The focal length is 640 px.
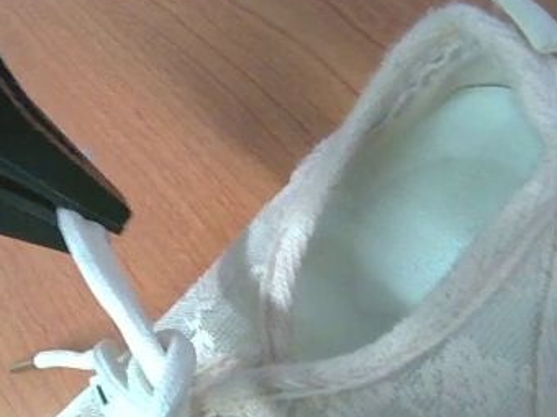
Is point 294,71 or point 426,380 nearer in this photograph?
point 426,380

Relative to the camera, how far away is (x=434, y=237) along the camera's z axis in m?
0.13

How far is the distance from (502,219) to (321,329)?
38mm

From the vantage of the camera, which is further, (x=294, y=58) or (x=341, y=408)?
(x=294, y=58)

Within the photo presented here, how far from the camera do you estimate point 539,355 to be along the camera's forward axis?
10.5cm

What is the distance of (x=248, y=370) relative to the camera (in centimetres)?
11.8

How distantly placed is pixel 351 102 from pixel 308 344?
0.344 ft

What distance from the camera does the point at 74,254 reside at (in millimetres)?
120

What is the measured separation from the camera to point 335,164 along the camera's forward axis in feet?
0.41

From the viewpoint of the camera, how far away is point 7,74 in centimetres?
12.7

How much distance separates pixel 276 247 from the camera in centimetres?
12.4

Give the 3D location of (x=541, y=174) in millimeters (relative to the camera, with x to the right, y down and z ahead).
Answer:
(42, -5, 108)

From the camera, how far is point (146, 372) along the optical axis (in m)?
0.11

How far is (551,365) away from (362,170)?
4.8 cm

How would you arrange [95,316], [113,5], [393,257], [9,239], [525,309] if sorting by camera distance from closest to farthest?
[525,309] → [393,257] → [95,316] → [9,239] → [113,5]

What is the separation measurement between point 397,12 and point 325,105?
0.04 meters

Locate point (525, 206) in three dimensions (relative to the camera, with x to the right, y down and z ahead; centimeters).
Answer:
(3.8, 0.0, 10.6)

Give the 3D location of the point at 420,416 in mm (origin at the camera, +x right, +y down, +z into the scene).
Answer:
(23, 34, 107)

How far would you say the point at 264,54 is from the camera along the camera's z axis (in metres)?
0.23

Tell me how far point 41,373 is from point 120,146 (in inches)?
3.41

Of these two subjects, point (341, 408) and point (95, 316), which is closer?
point (341, 408)

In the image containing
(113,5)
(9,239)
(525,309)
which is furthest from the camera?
(113,5)

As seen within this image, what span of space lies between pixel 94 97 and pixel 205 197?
71 mm
